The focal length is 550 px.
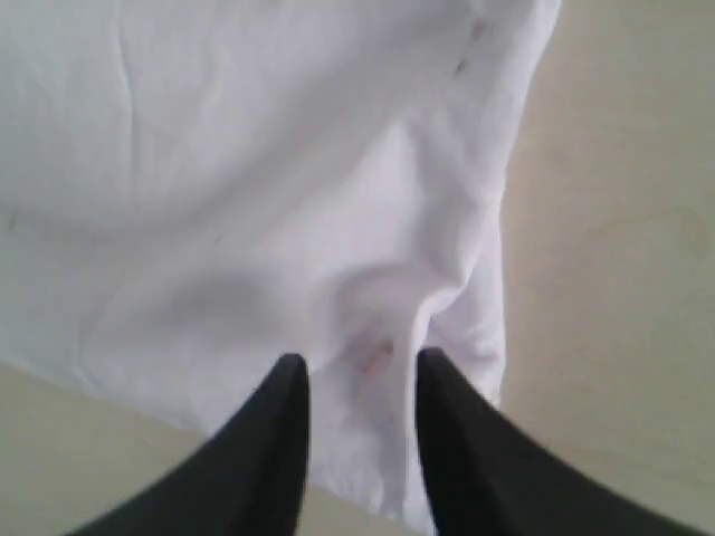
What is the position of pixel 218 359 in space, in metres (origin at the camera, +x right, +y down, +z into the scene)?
(-0.049, 0.041, 0.196)

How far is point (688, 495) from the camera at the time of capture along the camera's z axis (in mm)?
152

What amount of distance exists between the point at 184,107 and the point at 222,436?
120mm

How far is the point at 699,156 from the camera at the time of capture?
13.0 cm

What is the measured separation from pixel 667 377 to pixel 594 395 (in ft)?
0.061

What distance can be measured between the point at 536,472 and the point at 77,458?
225mm

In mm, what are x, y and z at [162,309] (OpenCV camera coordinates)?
(-70, 23, 199)

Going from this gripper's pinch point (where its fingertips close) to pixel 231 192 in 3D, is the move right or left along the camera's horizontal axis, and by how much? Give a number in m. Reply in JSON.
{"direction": "left", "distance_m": 0.039}

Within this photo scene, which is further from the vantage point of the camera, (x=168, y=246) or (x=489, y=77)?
(x=168, y=246)

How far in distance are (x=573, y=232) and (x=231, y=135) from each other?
103 mm

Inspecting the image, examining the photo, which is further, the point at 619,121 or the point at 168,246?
the point at 168,246

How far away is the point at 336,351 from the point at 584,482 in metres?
0.110

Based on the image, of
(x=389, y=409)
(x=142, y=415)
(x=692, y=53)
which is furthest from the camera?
(x=142, y=415)

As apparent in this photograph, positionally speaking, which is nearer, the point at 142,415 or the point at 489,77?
the point at 489,77

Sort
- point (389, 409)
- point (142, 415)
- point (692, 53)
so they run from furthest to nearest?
point (142, 415), point (389, 409), point (692, 53)

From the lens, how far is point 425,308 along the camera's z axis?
0.155m

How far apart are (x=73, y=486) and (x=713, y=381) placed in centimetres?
24.7

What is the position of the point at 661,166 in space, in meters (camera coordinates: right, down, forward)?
(0.074, -0.019, 0.134)

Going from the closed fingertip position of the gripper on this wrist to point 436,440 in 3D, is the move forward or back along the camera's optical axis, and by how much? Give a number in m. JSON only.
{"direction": "back", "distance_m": 0.032}

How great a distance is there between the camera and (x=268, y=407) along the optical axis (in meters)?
0.092

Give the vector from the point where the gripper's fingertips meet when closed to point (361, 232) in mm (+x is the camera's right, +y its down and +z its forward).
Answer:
(2, -35, 41)

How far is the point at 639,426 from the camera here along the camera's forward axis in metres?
0.152

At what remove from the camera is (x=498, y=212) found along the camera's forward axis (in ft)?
0.487

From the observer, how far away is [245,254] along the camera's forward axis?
0.591ft

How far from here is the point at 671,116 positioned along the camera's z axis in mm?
130

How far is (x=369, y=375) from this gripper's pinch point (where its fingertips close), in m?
0.052

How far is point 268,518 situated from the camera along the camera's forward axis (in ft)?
0.238
